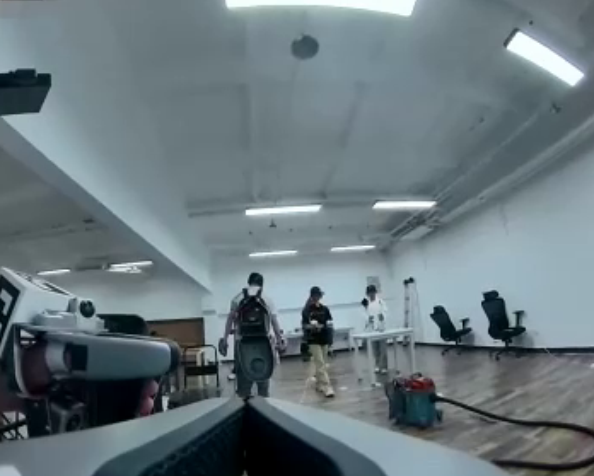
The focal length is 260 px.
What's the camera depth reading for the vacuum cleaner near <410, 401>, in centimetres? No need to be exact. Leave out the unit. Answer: 202
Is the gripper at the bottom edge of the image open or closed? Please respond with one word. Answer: Closed
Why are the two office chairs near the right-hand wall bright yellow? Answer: They are black, not yellow.
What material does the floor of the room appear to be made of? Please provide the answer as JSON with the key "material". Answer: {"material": "wood or wood-effect planks"}
